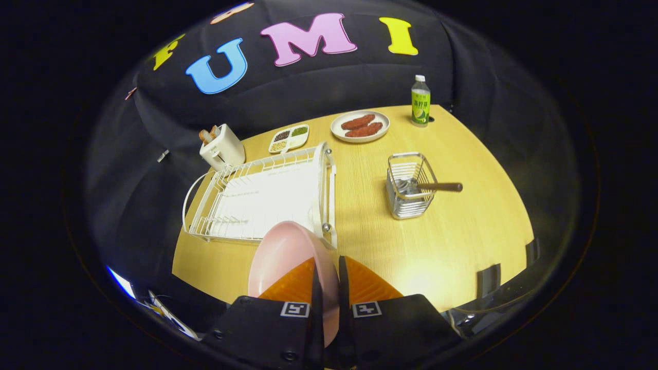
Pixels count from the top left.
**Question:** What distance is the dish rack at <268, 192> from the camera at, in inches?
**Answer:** The depth is 17.4 in.

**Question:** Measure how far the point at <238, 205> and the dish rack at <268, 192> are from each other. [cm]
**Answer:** 11.1 cm or so.

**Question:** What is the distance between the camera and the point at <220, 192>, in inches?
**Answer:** Maybe 19.7 in.

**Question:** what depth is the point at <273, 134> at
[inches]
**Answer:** 26.6 in from the camera.

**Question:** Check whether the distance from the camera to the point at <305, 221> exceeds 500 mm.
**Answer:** No

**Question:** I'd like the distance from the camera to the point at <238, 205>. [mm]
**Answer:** 443 mm from the camera.

